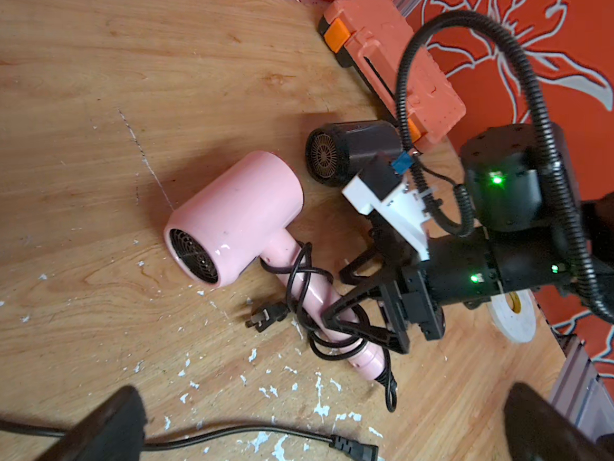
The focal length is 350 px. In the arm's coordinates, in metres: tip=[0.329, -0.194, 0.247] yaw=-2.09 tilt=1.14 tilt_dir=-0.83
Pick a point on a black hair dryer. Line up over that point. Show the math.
Black hair dryer: pixel (351, 149)
Going straight down, the gripper lands at: (147, 430)
Gap right in the picture ≈ 0.147 m
Gap up in the picture ≈ 0.265 m
Picture right, in the arm's axes = (cos(yaw), sin(yaw)) = (cos(-2.09), sin(-2.09)) = (-0.496, -0.868)
Picture up, in the arm's axes = (-sin(yaw), cos(yaw)) = (0.868, -0.496)
Move = gap right × picture right + gap up × picture up = 0.147 × (-0.496, -0.868) + 0.265 × (0.868, -0.496) = (0.157, -0.259) m
Goal = tip + move = (0.329, -0.194) + (0.157, -0.259) = (0.486, -0.453) m
Distance to move = √(0.157² + (-0.259)²) = 0.303 m
Already lined up (within 0.02 m)? 0.303 ≥ 0.02, so no
